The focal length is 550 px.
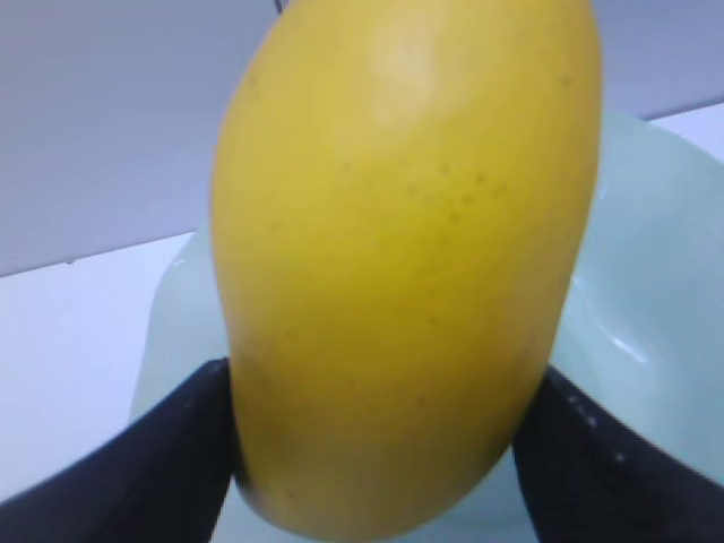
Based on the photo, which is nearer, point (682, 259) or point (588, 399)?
point (588, 399)

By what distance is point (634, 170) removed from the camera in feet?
0.674

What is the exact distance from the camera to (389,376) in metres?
0.078

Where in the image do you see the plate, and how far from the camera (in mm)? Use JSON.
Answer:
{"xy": [645, 294], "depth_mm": 207}

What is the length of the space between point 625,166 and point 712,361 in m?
0.073

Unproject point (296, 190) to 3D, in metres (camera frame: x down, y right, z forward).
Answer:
(-0.008, -0.008, 0.071)

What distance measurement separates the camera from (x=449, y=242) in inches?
2.73

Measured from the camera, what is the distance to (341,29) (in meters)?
0.068

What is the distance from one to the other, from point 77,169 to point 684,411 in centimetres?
24.7

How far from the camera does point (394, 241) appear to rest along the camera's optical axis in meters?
0.069

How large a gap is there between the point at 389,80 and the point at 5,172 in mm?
220

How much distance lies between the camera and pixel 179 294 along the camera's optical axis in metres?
0.195

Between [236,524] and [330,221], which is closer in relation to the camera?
[330,221]

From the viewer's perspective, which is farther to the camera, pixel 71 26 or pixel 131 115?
pixel 131 115

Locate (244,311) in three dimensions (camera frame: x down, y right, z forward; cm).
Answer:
(0.9, -1.7, 8.3)

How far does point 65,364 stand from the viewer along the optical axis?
0.247 meters

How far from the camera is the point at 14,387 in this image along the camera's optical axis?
9.62 inches

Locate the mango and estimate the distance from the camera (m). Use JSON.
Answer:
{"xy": [402, 260], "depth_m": 0.070}

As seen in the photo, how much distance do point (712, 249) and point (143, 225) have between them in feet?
0.776
